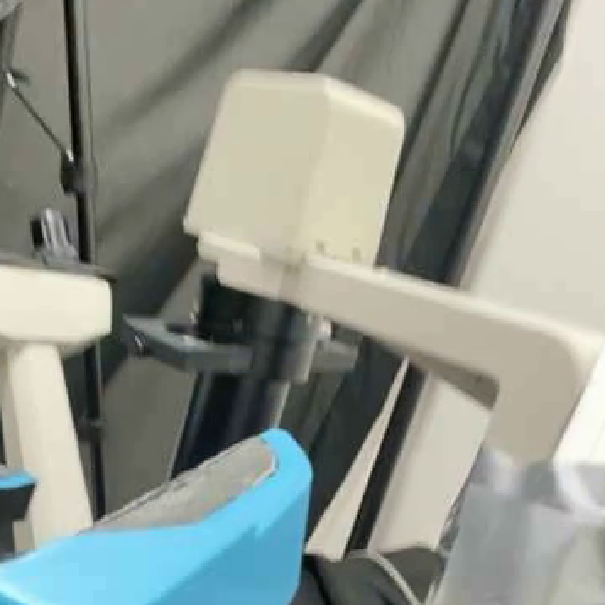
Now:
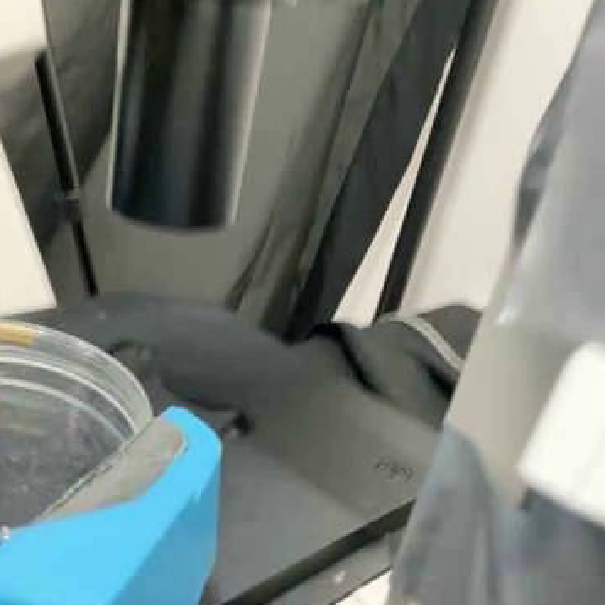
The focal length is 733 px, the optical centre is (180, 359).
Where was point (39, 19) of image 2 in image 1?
[108, 314]
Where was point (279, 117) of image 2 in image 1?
hidden
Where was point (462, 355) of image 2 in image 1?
[422, 601]
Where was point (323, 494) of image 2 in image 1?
out of view
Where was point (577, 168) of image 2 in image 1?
[461, 561]
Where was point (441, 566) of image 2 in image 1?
out of view
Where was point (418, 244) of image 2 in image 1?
[386, 487]
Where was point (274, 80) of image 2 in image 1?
hidden
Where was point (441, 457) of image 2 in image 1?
out of view
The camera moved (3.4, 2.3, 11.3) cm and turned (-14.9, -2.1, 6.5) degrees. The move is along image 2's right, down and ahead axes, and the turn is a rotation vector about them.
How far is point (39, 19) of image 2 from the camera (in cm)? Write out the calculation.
Match in image 1: (108, 314)
Lens distortion: small
With the camera's turn undone = (108, 314) rotated by (14.9, 2.1, -6.5) degrees = (116, 123)
Parallax in y = 123 - 19 = 104 px
Pixels from centre = 123 - 359 = -236 px
Depth = (focal length × move down - pixels from centre × move ahead) / parallax = (733 × 2.3 - (-236) × 11.3) / 104 = (1685.9 - (-2666.8)) / 104 = 4352.7 / 104 = 41.9 cm
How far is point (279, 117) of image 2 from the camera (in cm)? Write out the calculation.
Match in image 1: hidden, so can't triangulate
Depth by eye ≈ 98.4 cm
